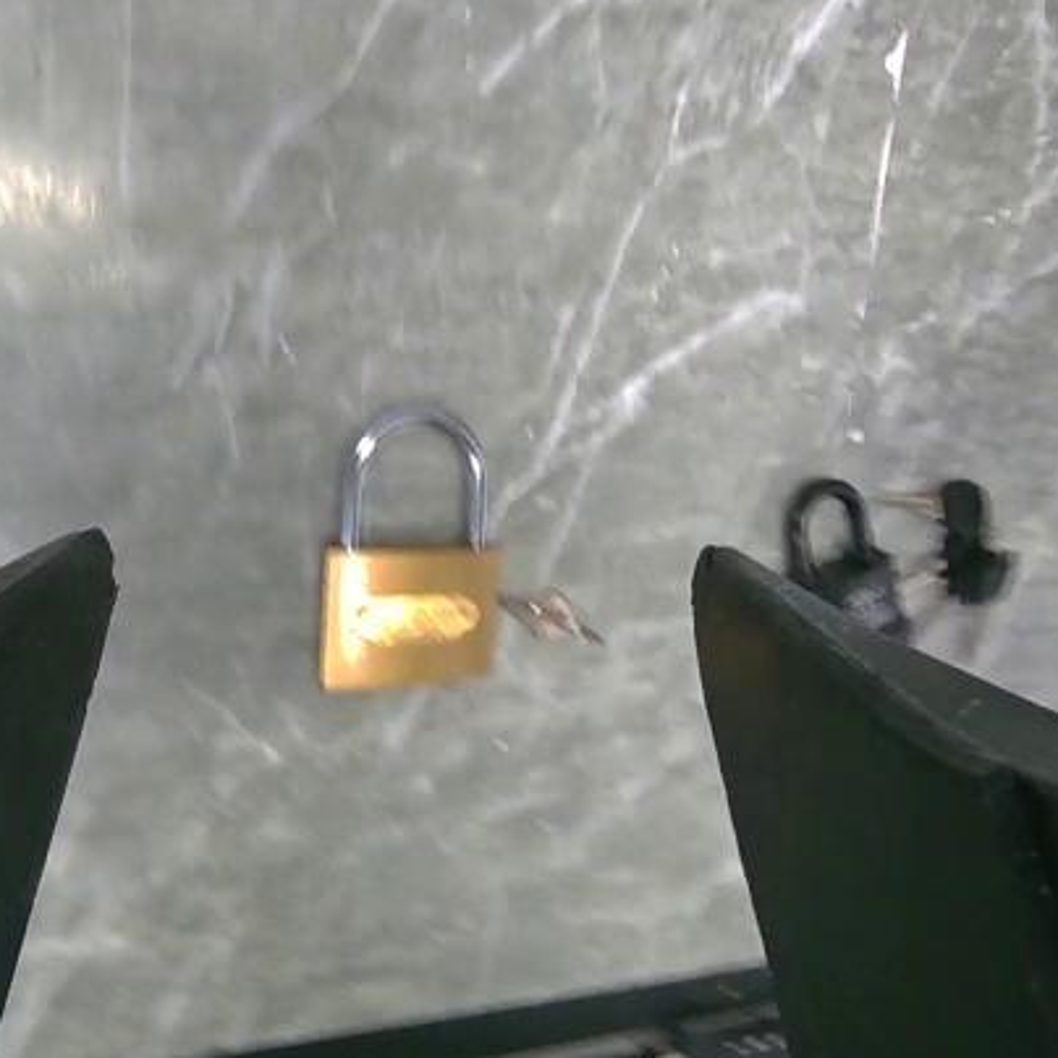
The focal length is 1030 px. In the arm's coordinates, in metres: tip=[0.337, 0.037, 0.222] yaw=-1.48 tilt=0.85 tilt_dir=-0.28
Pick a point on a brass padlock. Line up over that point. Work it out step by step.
Brass padlock: pixel (407, 608)
Spot straight below the gripper: (188, 434)
Error right in the image ≈ 0.074 m
Error up in the image ≈ -0.063 m
Image right, in the arm's axes = (cos(yaw), sin(yaw)) = (cos(-1.48), sin(-1.48)) = (0.091, -0.996)
Image up, in the arm's axes = (-sin(yaw), cos(yaw)) = (0.996, 0.091)
Move = error right × image right + error up × image up = 0.074 × (0.091, -0.996) + (-0.063) × (0.996, 0.091) = (-0.056, -0.079) m
Target = tip + move = (0.337, 0.037) + (-0.056, -0.079) = (0.281, -0.042) m
Length of the move = √((-0.056)² + (-0.079)²) = 0.097 m
Already lined up (within 0.02 m)? 0.097 ≥ 0.02, so no
